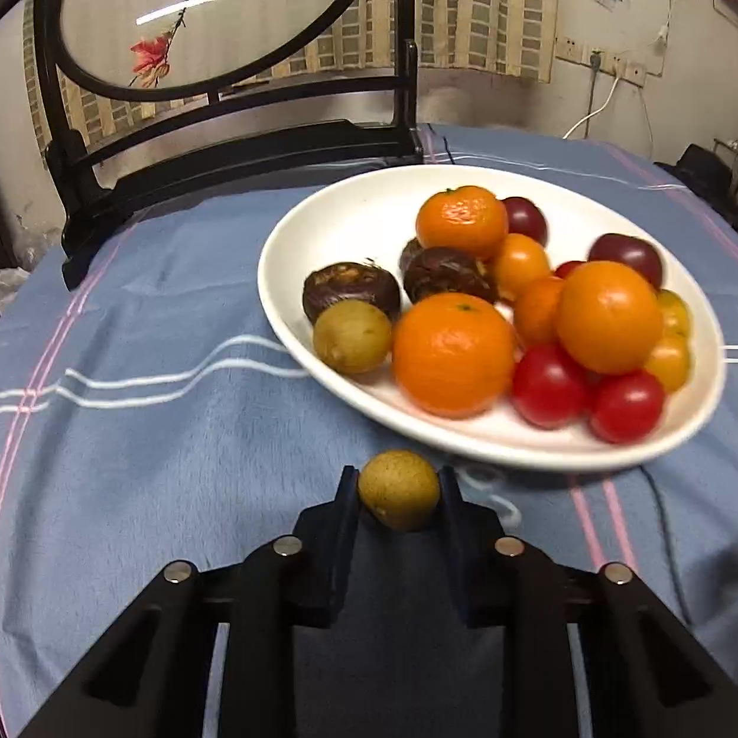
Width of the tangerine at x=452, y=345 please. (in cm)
Maybe 4.2cm.
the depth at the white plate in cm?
The white plate sits about 22.2cm away.
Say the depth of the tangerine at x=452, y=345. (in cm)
The tangerine at x=452, y=345 sits about 11.5cm away.
